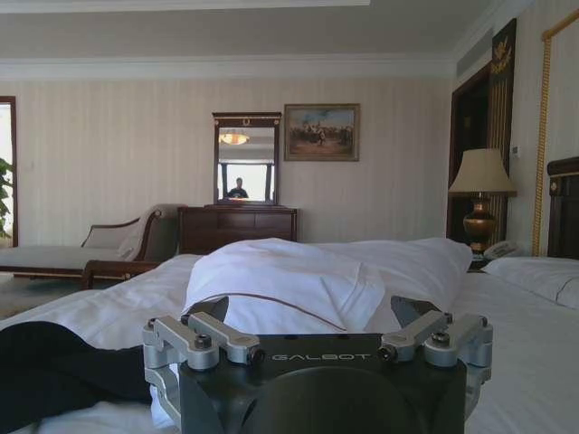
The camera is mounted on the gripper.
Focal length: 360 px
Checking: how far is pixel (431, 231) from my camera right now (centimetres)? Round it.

about 377 centimetres

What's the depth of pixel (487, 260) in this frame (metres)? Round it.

about 2.16 metres

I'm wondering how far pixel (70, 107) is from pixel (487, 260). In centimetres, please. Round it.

about 440 centimetres

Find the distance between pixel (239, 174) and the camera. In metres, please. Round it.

about 3.87 metres

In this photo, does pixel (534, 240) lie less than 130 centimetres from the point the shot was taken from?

no

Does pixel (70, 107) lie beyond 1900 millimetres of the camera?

yes

